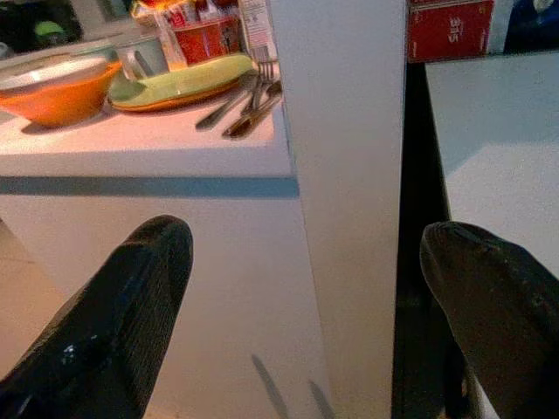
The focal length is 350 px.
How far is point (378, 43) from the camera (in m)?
0.238
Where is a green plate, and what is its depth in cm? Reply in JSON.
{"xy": [125, 87], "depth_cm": 56.4}
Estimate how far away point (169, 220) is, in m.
0.093
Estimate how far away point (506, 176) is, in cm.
33.8
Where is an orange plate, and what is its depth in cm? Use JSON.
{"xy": [169, 104], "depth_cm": 45.7}
